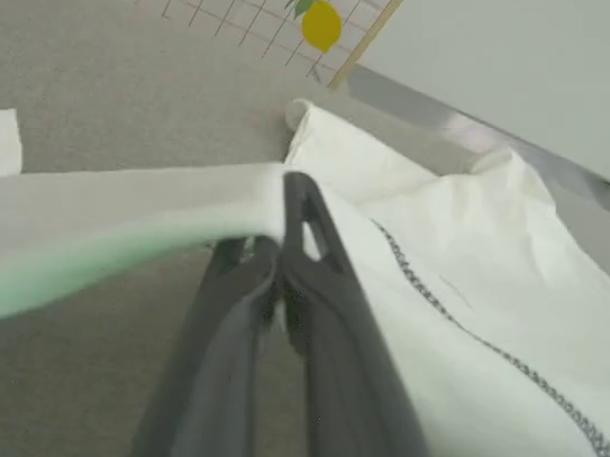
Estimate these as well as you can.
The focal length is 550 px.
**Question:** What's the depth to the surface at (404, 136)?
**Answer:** 482 millimetres

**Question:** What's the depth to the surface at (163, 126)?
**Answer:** 325 millimetres

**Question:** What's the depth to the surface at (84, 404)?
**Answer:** 216 millimetres

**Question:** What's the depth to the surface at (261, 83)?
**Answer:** 419 millimetres

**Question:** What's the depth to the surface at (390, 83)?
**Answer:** 1254 millimetres

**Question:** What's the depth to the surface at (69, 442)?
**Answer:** 207 millimetres

